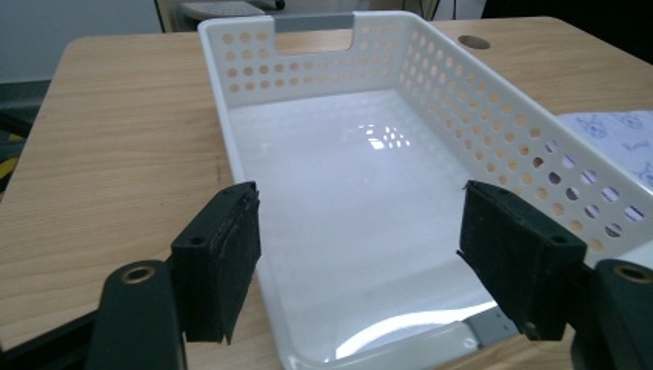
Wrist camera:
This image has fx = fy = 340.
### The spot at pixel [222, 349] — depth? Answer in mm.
183 millimeters

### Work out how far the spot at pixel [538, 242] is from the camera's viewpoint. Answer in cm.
7 centimeters

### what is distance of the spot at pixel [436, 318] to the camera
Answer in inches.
8 inches

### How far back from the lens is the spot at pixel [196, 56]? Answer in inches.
16 inches

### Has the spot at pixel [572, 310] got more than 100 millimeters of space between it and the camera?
no

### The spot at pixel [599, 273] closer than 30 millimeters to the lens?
no

